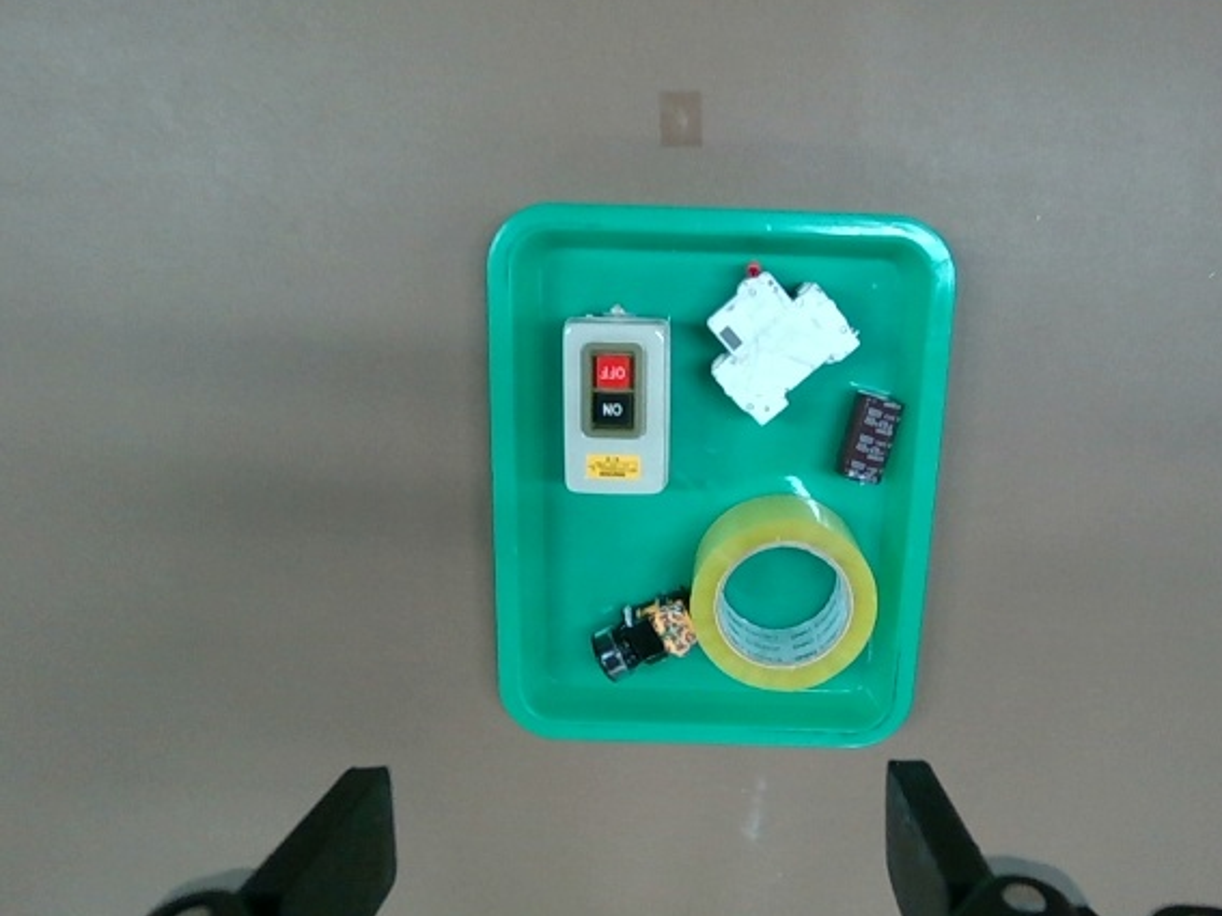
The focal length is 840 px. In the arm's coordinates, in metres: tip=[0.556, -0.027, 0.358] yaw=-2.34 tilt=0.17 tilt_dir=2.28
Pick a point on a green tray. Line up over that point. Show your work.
Green tray: at (576, 557)
Spot straight below the gripper: (688, 413)
Gap right in the image ≈ -0.074 m
Gap up in the image ≈ -0.093 m
Image right, in the arm's axes = (cos(yaw), sin(yaw)) = (cos(-2.34), sin(-2.34)) = (-0.696, -0.718)
Image up, in the arm's axes = (-sin(yaw), cos(yaw)) = (0.718, -0.696)
Move = gap right × image right + gap up × image up = -0.074 × (-0.696, -0.718) + (-0.093) × (0.718, -0.696) = (-0.015, 0.118) m
Target = tip + move = (0.556, -0.027) + (-0.015, 0.118) = (0.541, 0.091) m
Distance to move = √((-0.015)² + 0.118²) = 0.119 m
Lined up before the move (within 0.02 m)? 0.119 ≥ 0.02, so no
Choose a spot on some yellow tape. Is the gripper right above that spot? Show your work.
Yellow tape: at (798, 658)
Spot straight below the gripper: (688, 413)
Gap right in the image ≈ 0.066 m
Gap up in the image ≈ -0.147 m
Image right, in the arm's axes = (cos(yaw), sin(yaw)) = (cos(-2.34), sin(-2.34)) = (-0.696, -0.718)
Image up, in the arm's axes = (-sin(yaw), cos(yaw)) = (0.718, -0.696)
Move = gap right × image right + gap up × image up = 0.066 × (-0.696, -0.718) + (-0.147) × (0.718, -0.696) = (-0.151, 0.055) m
Target = tip + move = (0.556, -0.027) + (-0.151, 0.055) = (0.405, 0.028) m
Distance to move = √((-0.151)² + 0.055²) = 0.161 m
Lined up (within 0.02 m)? 0.161 ≥ 0.02, so no
